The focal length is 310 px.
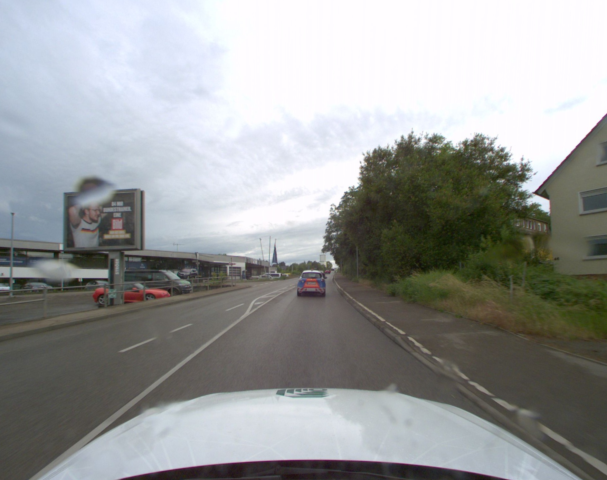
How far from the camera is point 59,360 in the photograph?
5.18m

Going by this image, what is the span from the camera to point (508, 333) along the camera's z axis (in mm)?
6593

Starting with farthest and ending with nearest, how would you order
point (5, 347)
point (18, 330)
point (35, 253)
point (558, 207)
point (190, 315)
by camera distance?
point (35, 253)
point (558, 207)
point (190, 315)
point (18, 330)
point (5, 347)

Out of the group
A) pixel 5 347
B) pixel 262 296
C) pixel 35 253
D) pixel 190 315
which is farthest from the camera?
pixel 35 253

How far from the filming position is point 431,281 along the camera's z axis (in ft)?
36.6

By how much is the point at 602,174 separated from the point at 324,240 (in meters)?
34.4

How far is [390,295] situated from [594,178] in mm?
14300

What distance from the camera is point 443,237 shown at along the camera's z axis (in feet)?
56.3

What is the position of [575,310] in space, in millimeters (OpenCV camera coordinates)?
(6258, 1630, 7206)

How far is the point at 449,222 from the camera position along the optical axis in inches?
649

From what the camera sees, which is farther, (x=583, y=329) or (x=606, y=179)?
(x=606, y=179)

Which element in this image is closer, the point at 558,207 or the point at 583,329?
the point at 583,329

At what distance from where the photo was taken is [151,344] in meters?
6.29

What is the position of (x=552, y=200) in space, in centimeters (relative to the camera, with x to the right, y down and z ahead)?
(1590, -244, 2064)

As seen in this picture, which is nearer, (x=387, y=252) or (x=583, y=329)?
(x=583, y=329)

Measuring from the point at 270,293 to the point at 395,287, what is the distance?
26.5 feet

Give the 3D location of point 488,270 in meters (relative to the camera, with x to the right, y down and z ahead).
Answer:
(6.53, 1.10, 11.12)

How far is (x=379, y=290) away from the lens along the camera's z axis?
1947cm

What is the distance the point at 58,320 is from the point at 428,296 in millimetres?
11949

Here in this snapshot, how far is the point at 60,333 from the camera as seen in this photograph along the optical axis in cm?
750

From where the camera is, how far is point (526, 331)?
6.66 m

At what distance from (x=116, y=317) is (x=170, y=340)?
14.9ft

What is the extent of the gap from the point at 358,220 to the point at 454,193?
653 centimetres
